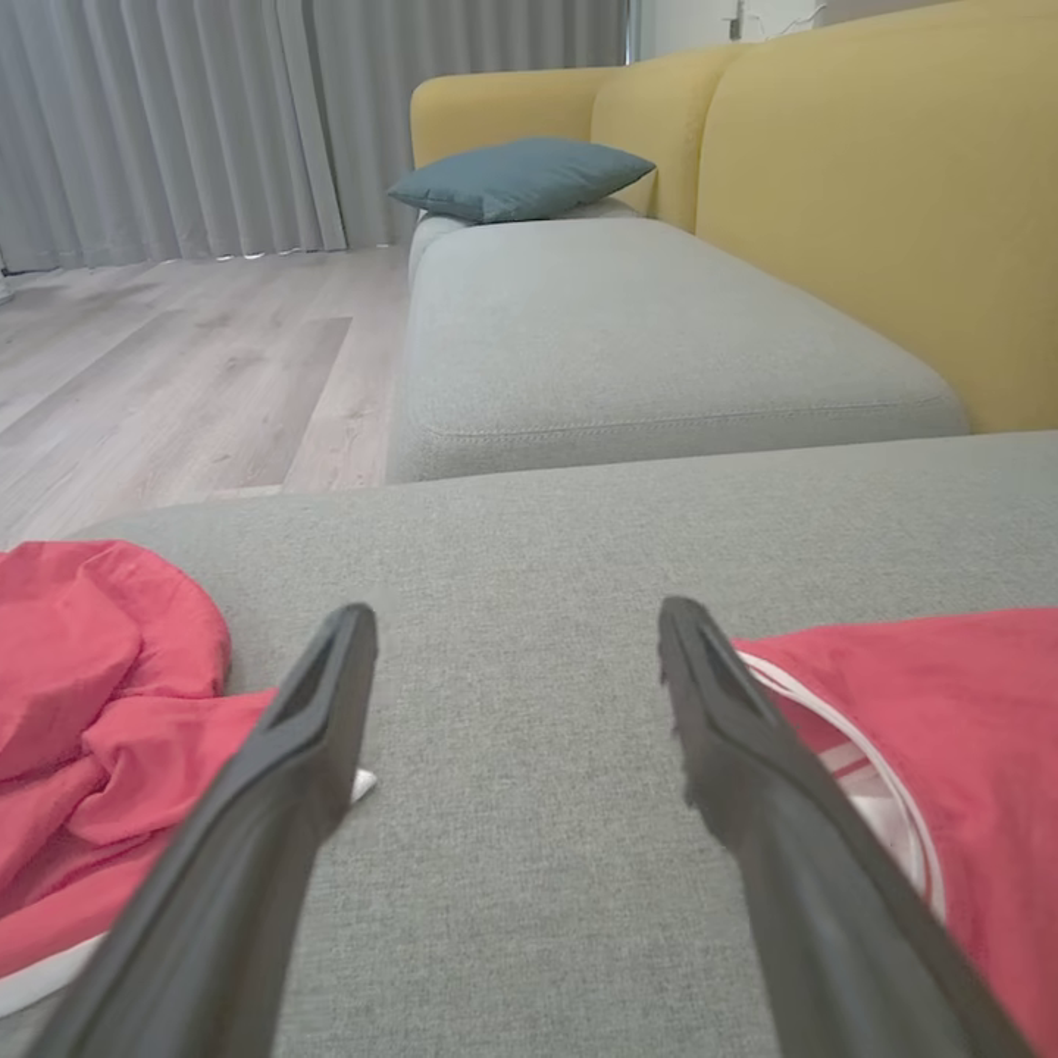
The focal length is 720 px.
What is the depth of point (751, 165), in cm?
124.1
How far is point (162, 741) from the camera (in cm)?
24.7
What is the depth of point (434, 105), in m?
2.542
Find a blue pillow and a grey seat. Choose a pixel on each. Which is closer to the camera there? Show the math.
Blue pillow: pixel (531, 178), depth ≈ 159.0 cm
Grey seat: pixel (523, 927), depth ≈ 21.5 cm
Comparison: 21.5 < 159.0
Closer: grey seat
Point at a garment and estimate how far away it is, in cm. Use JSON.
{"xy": [27, 732], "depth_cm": 23.8}
